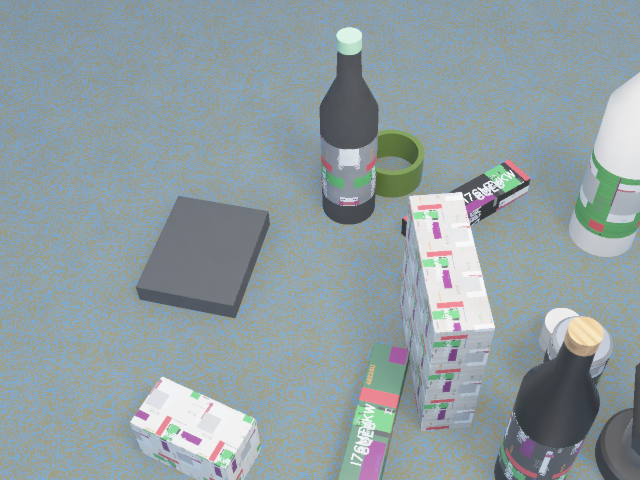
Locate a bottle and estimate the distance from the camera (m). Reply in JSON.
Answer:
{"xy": [349, 137], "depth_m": 1.073}

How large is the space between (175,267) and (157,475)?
0.916 feet

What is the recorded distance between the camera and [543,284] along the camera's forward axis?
1.13m

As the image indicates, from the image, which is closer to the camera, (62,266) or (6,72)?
(62,266)

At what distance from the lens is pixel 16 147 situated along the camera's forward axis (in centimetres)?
132.2

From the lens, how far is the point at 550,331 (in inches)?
40.78

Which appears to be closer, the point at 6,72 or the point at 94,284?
the point at 94,284

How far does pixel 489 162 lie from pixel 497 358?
342 millimetres

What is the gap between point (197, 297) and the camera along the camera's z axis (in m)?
1.10

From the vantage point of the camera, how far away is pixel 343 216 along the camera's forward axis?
119.4 centimetres

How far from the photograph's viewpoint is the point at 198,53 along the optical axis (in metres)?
1.46

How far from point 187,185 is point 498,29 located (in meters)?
0.62

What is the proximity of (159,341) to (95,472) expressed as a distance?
185 mm

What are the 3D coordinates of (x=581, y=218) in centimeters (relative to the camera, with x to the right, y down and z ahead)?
(35.1, -2.9, 113.9)

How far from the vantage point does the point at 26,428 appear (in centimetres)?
101.8

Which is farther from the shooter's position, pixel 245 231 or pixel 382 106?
pixel 382 106

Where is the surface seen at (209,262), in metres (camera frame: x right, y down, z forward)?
(-0.147, 0.030, 1.132)

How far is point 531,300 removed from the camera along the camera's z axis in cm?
111.7
